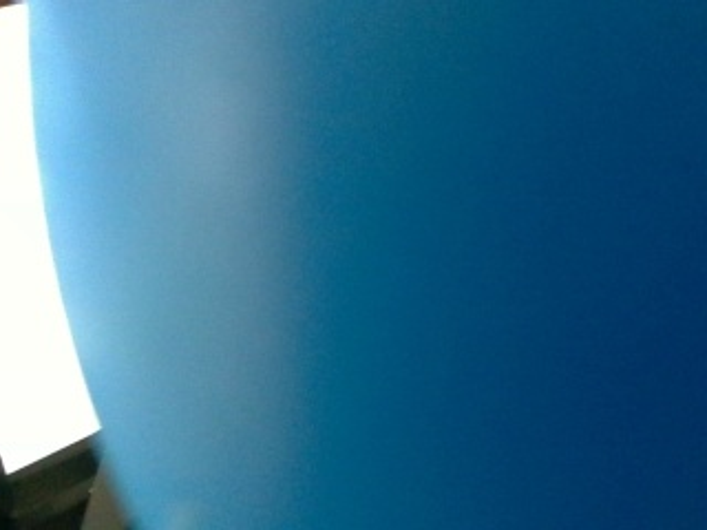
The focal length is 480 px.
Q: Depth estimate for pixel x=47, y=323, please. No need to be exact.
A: 265 millimeters
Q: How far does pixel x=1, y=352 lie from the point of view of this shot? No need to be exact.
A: 255 millimeters
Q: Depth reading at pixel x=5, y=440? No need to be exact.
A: 227 millimeters
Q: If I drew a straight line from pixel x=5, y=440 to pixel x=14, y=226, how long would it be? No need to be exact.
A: 145 millimeters
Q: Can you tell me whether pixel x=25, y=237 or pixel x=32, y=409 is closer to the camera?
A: pixel x=32, y=409
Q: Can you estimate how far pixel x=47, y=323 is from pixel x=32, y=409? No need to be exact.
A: 49 millimeters
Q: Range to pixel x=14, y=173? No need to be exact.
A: 339 millimeters
